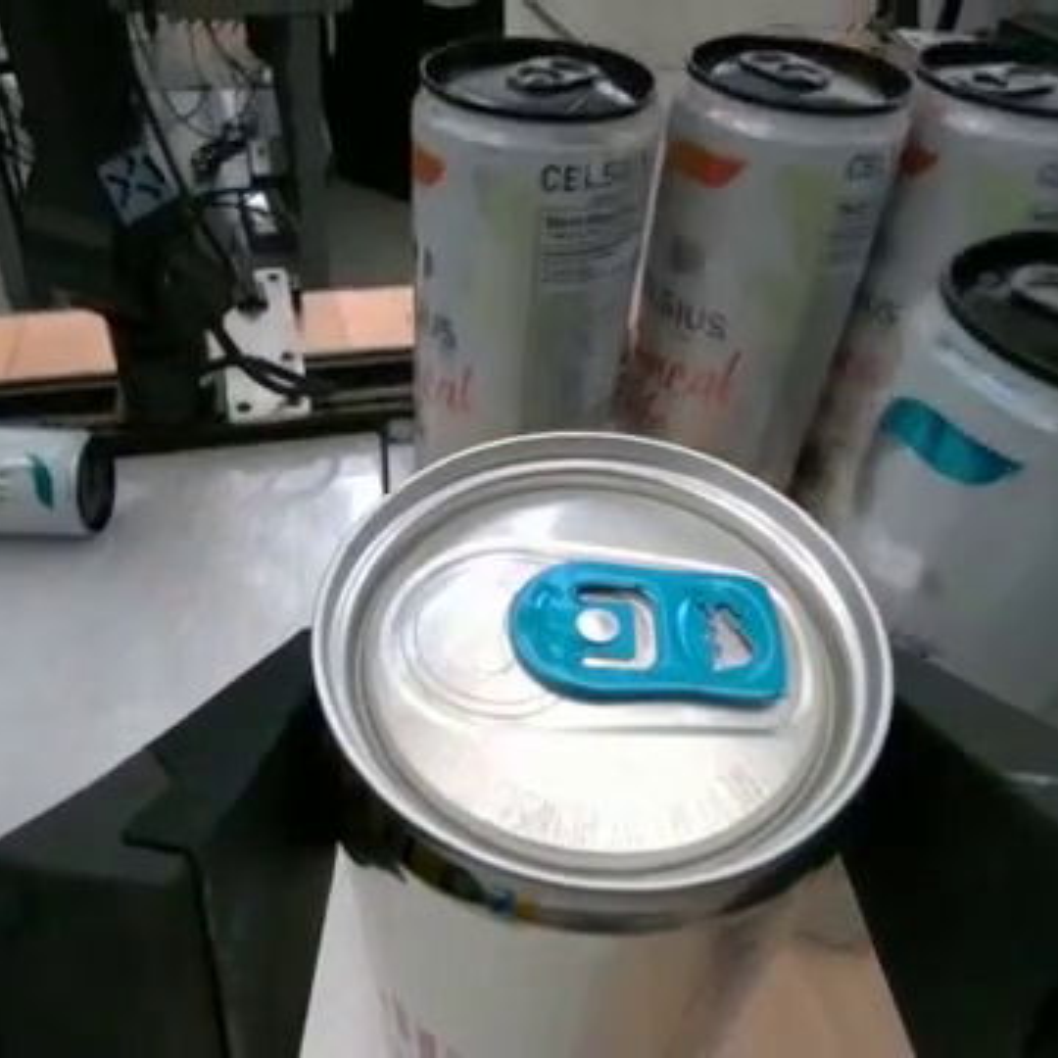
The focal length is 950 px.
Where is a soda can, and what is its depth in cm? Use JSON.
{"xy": [601, 656], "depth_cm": 8.8}
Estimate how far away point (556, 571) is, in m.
0.094
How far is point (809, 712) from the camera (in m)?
0.086
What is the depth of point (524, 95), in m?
0.211
